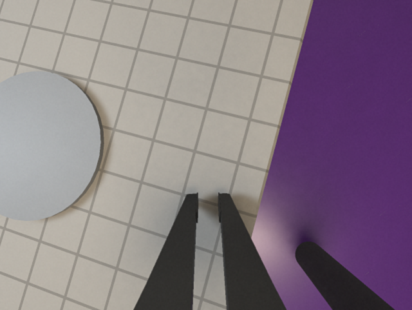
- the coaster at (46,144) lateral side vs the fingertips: Left.
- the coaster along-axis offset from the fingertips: 3.0 centimetres.
